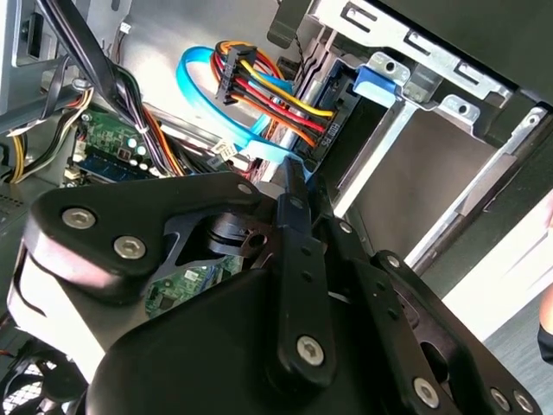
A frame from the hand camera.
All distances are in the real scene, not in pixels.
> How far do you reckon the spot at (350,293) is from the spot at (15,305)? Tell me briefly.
8.3 centimetres or so.
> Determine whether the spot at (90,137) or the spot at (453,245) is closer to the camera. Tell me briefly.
The closer one is the spot at (453,245).
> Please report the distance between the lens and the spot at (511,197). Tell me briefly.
Close to 14.1 centimetres.
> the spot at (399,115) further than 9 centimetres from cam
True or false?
True.
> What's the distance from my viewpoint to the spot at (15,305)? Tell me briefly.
7.9 centimetres.
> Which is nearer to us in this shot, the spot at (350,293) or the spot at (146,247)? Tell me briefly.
The spot at (146,247) is in front.
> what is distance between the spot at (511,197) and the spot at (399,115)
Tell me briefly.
My estimate is 5.8 centimetres.
